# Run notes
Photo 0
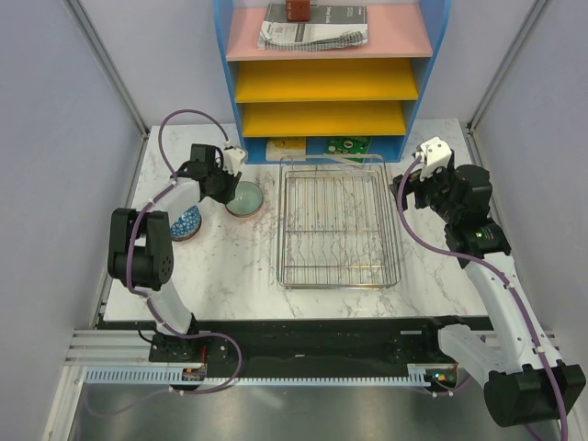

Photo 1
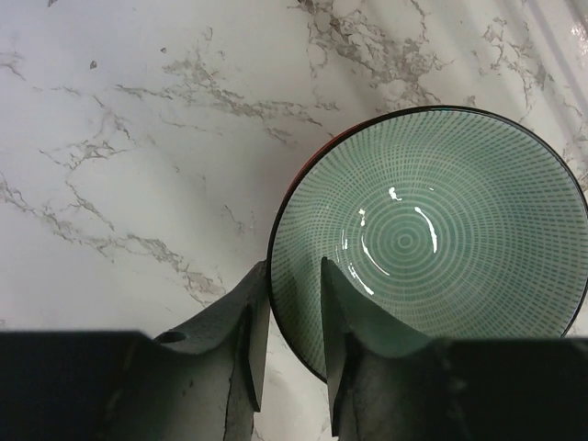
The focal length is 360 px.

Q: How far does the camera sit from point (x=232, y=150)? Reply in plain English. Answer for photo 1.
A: The camera is 7.7 in from point (x=232, y=150).
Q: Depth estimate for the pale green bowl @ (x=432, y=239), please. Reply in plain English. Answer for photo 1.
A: I'd estimate 6.7 in.
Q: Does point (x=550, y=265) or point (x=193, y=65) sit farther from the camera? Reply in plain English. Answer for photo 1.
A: Point (x=193, y=65) is deeper.
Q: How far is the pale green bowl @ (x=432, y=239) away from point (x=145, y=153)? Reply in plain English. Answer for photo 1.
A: Around 6.2 in.
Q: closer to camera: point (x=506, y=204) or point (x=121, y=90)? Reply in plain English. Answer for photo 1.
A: Point (x=506, y=204) is the nearer one.
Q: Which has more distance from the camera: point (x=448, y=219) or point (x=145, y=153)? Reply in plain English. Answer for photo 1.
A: Point (x=145, y=153) lies farther out.
